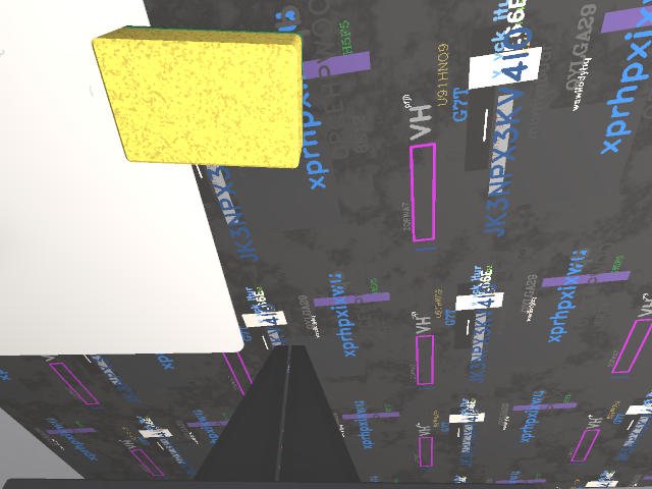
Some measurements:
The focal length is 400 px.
What distance separates the surface at (57, 260) from the camera, in centimetres? 30.5
depth from camera for the sponge at (205, 95)
In centimetres, please. 19.0
Does the camera see the surface at (204, 455) at a greater distance than the surface at (99, 278)? Write 1 for yes and 0 for no. 1
How far apart, point to point, are the sponge at (205, 95) and the surface at (648, 430), in centimetres? 54.3
how far away is the surface at (93, 328) from the camera in this shot
In centimetres, please. 35.3
